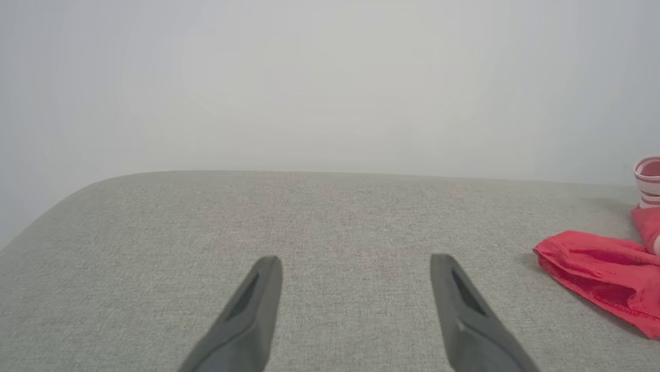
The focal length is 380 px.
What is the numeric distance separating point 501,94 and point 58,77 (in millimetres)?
693

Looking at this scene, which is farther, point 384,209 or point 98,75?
point 98,75

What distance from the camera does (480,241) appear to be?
0.33m

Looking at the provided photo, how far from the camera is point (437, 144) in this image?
649 mm

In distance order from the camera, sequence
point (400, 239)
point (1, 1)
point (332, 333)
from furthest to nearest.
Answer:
point (1, 1) → point (400, 239) → point (332, 333)

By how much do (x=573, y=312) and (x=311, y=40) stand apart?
0.49m

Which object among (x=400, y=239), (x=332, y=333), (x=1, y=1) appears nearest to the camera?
(x=332, y=333)

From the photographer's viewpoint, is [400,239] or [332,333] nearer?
[332,333]

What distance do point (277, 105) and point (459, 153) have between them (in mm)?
325

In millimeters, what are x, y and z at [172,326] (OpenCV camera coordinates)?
(-107, 96, 258)

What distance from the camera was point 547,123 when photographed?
633 millimetres

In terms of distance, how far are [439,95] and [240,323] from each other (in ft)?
1.95

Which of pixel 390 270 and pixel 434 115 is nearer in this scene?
pixel 390 270

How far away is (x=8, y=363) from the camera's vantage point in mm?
239

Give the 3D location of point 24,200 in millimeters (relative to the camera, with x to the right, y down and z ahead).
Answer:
(-545, 26, 696)

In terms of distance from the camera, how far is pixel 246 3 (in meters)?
0.55

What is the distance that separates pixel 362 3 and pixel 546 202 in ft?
1.22

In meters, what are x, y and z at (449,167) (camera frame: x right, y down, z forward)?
(0.215, -0.033, 0.665)

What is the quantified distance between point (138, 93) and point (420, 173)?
47.9 centimetres

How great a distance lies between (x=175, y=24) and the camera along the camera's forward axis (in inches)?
22.01

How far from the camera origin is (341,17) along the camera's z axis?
55.5cm

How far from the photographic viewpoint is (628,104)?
61.7cm

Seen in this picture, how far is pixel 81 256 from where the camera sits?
0.34 m
